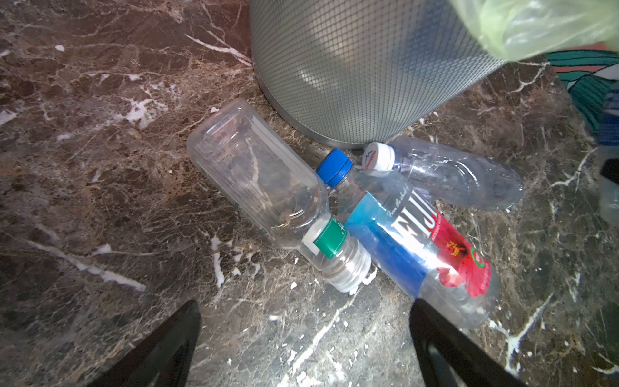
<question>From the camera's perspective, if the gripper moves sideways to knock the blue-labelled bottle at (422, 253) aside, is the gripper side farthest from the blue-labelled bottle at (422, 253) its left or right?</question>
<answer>Left</answer>
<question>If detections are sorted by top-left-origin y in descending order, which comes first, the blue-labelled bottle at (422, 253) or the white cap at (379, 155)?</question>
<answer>The blue-labelled bottle</answer>
